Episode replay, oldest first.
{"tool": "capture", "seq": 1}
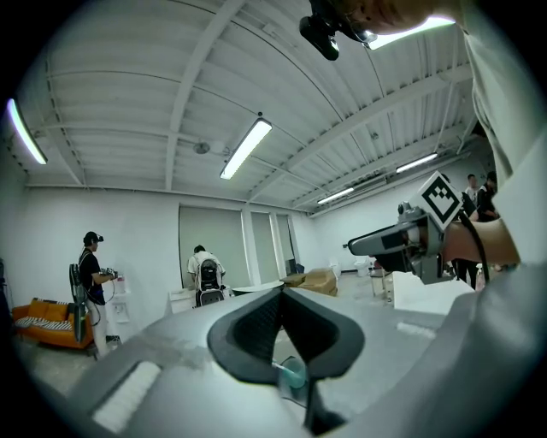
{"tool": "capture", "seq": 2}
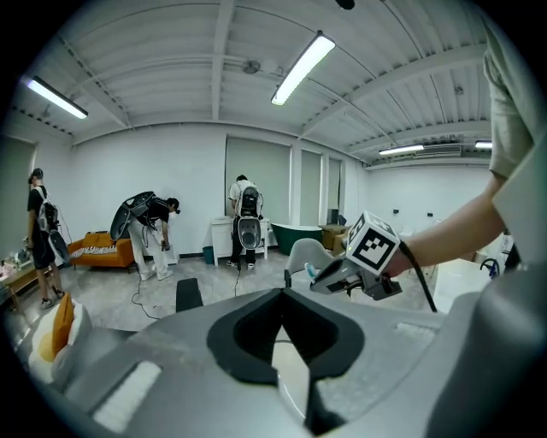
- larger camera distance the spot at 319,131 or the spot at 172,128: The spot at 319,131
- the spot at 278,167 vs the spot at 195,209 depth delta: 65 centimetres
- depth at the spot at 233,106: 178 centimetres
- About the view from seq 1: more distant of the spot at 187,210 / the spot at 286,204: The spot at 286,204
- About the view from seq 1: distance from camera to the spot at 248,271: 298 centimetres
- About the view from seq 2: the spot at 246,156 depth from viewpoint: 255 centimetres
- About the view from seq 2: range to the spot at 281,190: 298 centimetres
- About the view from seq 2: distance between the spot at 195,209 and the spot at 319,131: 313 centimetres
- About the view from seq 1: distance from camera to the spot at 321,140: 172 centimetres
